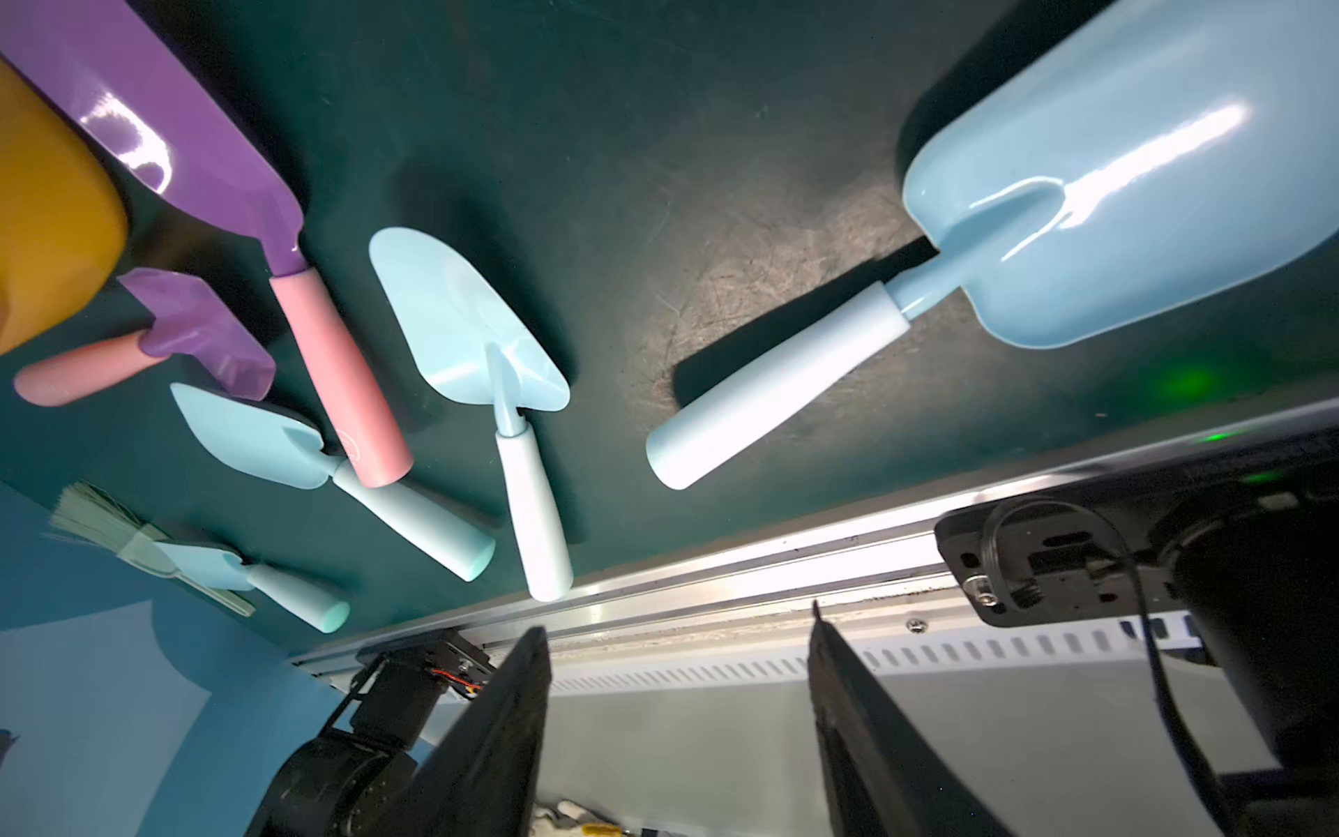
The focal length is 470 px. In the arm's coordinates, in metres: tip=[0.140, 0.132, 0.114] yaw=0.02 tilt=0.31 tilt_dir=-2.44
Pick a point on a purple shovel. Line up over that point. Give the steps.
Purple shovel: pixel (118, 91)
Spot straight below the gripper: (735, 390)
Gap right in the image ≈ -0.222 m
Gap up in the image ≈ 0.077 m
Image right, in the arm's axes = (cos(yaw), sin(yaw)) = (cos(0.02), sin(0.02)) = (1.000, 0.020)
Image up, in the arm's axes = (-sin(yaw), cos(yaw)) = (-0.020, 1.000)
Move = gap right × image right + gap up × image up = -0.222 × (1.000, 0.020) + 0.077 × (-0.020, 1.000) = (-0.224, 0.073) m
Goal = tip + move = (0.140, 0.132) + (-0.224, 0.073) = (-0.084, 0.205) m
Distance to move = √((-0.224)² + 0.073²) = 0.236 m
Lined up to begin with (within 0.02 m)? 0.236 ≥ 0.02, so no
